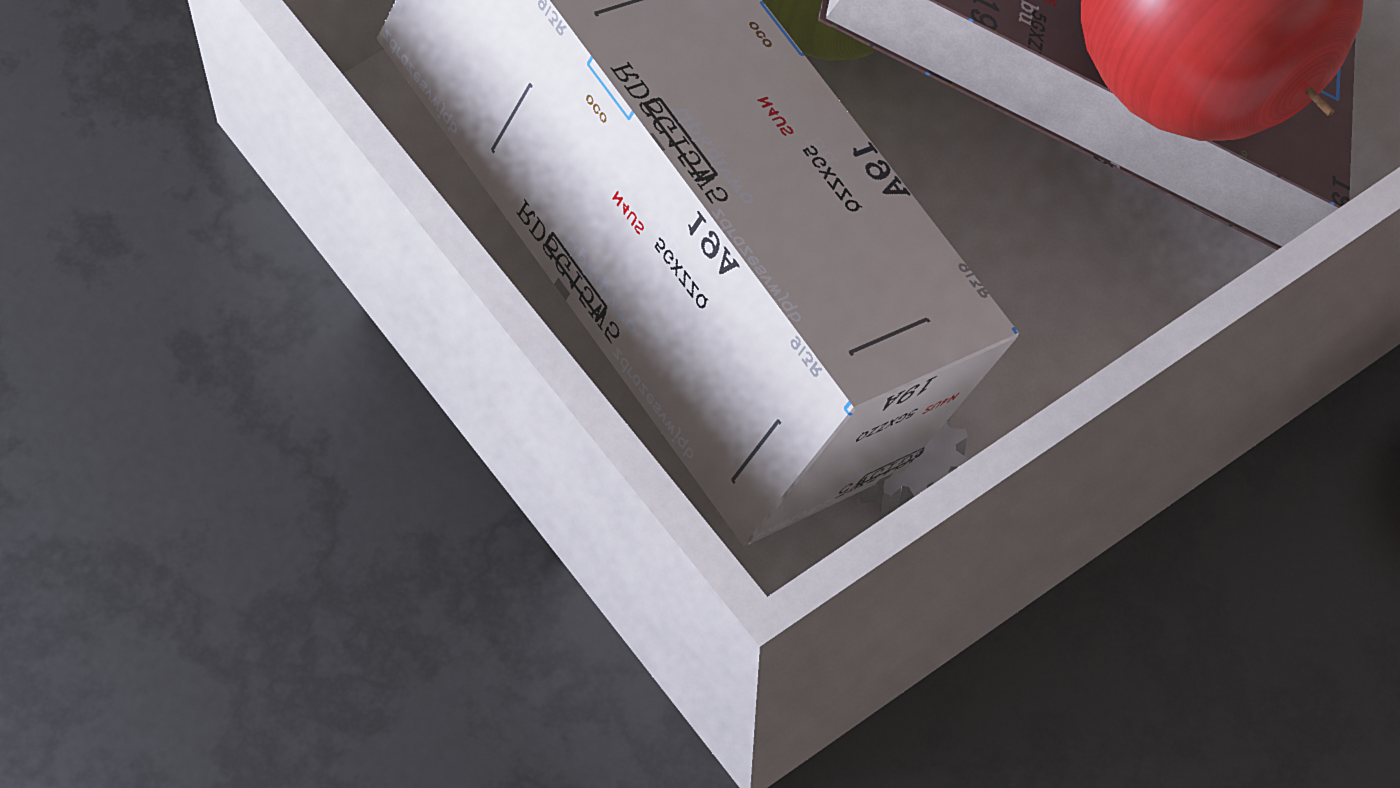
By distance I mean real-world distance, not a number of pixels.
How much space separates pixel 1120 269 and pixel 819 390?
0.606 feet

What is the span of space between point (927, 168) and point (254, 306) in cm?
22.8

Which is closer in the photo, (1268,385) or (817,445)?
(817,445)

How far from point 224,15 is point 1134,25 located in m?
0.28

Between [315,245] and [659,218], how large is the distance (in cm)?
16.8

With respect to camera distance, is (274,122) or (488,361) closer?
(488,361)

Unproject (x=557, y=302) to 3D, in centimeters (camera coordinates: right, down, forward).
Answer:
(-4.7, -3.0, 100.6)

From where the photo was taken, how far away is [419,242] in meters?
0.90

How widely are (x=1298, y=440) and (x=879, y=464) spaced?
150mm

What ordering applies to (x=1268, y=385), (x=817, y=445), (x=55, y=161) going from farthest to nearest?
1. (x=55, y=161)
2. (x=1268, y=385)
3. (x=817, y=445)

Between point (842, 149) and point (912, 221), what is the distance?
0.099 feet

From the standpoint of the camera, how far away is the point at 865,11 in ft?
3.07

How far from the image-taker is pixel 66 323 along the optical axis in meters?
1.00

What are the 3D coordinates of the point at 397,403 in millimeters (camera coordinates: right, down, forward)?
(-98, 3, 992)

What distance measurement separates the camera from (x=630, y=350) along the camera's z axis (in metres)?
0.92

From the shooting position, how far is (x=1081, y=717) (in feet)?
3.10

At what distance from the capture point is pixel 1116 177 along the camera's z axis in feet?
3.38

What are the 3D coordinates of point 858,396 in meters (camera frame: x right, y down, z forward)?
(0.044, 0.001, 0.862)

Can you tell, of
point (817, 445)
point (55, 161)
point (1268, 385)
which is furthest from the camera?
point (55, 161)

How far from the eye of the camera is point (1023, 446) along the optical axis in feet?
2.80

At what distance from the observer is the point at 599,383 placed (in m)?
0.99

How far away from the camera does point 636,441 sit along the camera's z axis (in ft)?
2.80
